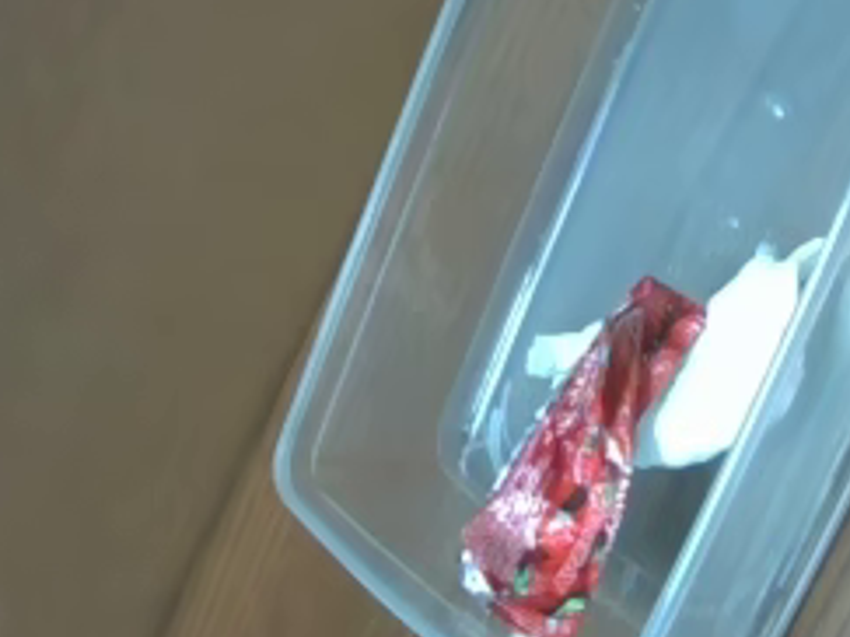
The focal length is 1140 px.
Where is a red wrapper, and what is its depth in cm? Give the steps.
Location: (540, 533)
Edge pixels: (504, 619), (650, 278)
Apparent size = sqrt((650 - 504)^2 + (619 - 278)^2) = 371 px
Physical size ≈ 13.3 cm
Depth = focal length * physical size / apparent size = 1140 * 13.3 / 371 = 40.9 cm
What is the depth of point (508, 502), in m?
0.417
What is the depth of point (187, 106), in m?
0.490
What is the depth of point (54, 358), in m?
0.507
